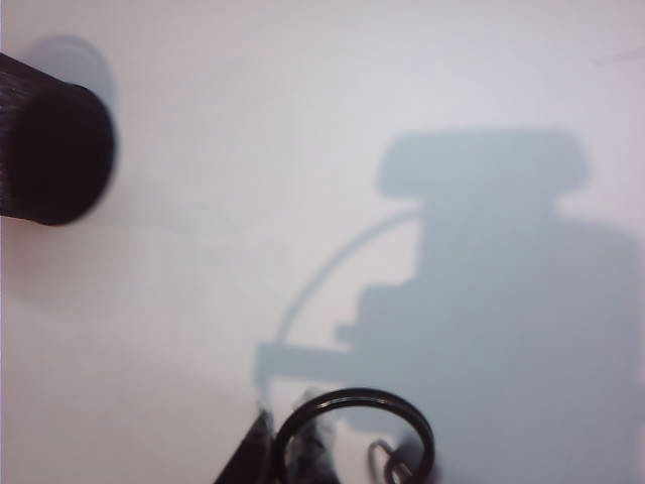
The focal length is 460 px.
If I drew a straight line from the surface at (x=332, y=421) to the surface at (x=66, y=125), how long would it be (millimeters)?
about 197 mm

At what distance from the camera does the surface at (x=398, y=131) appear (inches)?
about 8.6 in

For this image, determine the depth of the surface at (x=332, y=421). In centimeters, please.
about 21.4 cm

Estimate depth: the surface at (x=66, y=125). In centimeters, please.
about 23.4 cm

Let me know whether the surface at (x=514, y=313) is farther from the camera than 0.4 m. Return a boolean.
false

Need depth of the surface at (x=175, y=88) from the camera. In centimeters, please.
about 25.6 cm

